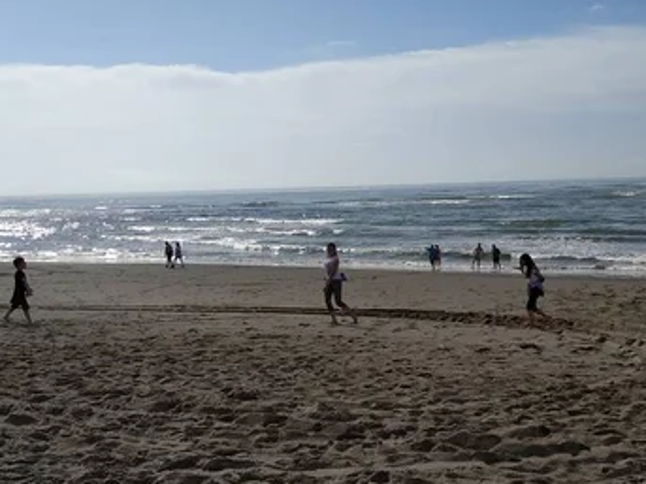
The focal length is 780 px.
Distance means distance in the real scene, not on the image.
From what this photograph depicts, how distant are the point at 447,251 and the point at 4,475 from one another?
3216cm

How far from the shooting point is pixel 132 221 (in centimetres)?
7842

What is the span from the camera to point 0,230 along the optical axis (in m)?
67.6

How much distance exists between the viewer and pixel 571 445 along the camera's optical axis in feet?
21.2

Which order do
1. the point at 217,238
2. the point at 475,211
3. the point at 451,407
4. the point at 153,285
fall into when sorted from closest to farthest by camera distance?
the point at 451,407, the point at 153,285, the point at 217,238, the point at 475,211

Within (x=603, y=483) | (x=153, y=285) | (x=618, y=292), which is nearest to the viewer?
(x=603, y=483)

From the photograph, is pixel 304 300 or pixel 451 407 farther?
pixel 304 300

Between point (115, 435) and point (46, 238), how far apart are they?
5215cm

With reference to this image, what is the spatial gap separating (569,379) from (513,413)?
1.95 m

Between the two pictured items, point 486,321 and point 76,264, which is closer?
point 486,321

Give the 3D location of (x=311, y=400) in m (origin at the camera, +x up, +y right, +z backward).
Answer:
(-1.61, -0.12, -7.90)

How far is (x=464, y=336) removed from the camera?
496 inches

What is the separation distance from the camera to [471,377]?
9074 mm

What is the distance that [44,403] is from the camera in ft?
25.5

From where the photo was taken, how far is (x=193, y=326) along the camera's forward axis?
45.3 feet

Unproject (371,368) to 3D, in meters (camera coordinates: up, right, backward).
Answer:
(-1.57, 0.61, -9.65)

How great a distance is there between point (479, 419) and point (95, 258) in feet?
110

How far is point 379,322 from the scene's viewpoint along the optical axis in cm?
1449

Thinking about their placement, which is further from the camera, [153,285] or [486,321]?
[153,285]

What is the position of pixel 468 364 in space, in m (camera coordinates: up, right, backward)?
(-1.56, 1.85, -9.93)

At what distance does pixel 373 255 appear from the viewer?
120ft

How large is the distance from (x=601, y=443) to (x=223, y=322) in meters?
8.98

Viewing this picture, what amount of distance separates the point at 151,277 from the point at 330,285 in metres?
13.0
